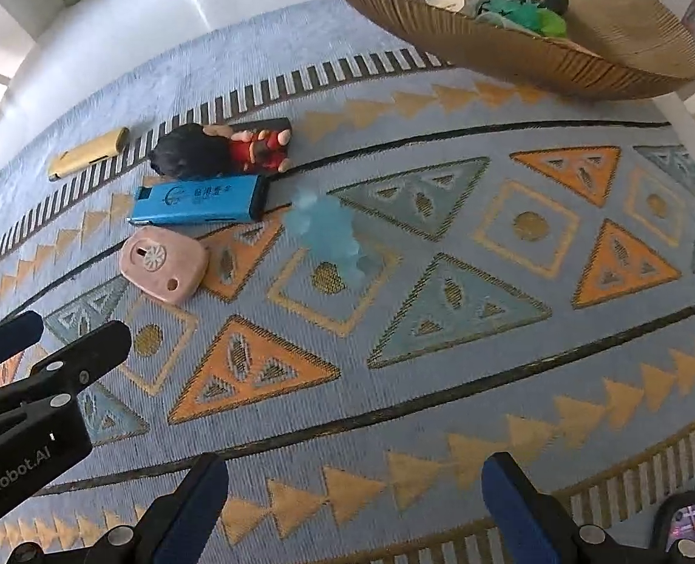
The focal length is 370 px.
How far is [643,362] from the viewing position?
0.456ft

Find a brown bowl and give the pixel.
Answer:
(620, 6)

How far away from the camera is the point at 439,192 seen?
0.584 feet

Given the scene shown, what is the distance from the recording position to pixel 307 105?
0.207 meters

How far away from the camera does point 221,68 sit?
0.234 meters

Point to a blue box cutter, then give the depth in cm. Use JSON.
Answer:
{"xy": [200, 202], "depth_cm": 17.8}

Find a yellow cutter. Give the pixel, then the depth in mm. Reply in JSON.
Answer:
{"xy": [89, 153], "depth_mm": 214}

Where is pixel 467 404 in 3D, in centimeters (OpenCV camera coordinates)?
(5.0, 5.0, 14.4)

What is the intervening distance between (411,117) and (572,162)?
0.309ft

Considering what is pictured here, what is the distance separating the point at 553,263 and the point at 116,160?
0.276m

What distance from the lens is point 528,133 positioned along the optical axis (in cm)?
18.7

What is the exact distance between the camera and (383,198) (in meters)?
0.180

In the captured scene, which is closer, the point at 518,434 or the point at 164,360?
the point at 518,434

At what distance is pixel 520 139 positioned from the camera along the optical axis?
18.6cm

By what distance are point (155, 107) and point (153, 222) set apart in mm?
116

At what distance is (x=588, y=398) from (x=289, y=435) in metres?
0.136

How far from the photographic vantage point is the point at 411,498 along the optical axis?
0.438ft

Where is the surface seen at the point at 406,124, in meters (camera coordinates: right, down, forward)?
(0.032, -0.089, 0.195)

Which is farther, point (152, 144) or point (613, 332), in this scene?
point (152, 144)

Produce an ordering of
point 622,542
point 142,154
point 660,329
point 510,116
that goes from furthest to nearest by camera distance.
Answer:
point 142,154
point 510,116
point 660,329
point 622,542

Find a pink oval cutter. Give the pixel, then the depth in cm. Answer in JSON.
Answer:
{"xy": [163, 262], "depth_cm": 17.1}
